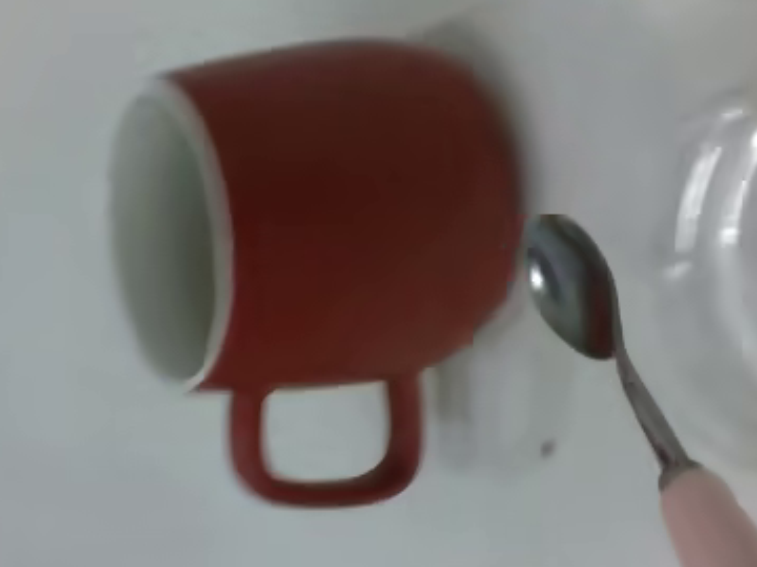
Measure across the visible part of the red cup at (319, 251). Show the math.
Physical size: about 12.3 cm
Edge pixels: (303, 44), (339, 504)
Size in pixels = sqrt((339 - 303)^2 + (504 - 44)^2) = 461 px
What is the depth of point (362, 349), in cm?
32.1
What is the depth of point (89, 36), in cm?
59.0
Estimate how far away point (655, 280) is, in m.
0.300
